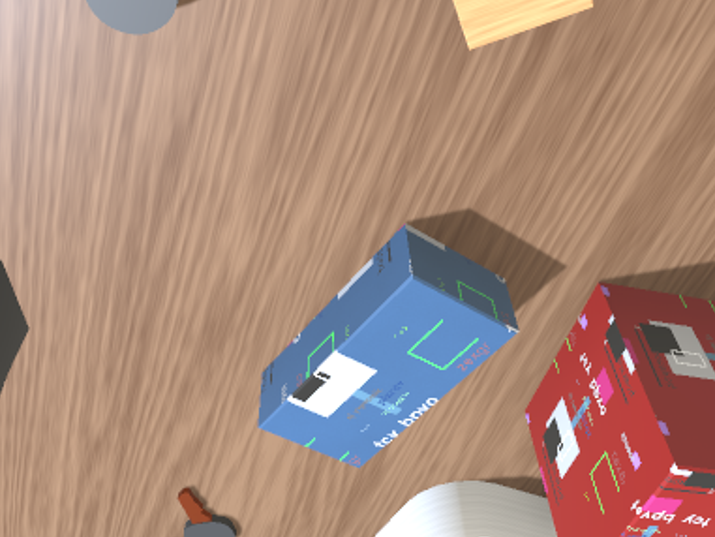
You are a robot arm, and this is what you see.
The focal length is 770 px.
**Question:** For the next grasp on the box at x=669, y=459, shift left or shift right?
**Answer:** Right

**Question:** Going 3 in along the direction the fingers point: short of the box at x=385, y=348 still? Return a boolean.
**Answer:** True

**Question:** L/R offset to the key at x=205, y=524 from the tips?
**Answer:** Left 7.5 cm

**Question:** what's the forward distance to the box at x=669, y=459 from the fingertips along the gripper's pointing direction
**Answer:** 5.0 cm

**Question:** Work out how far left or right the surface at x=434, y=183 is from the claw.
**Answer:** Right 1.9 cm

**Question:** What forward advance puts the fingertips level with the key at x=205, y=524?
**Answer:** 10.5 cm

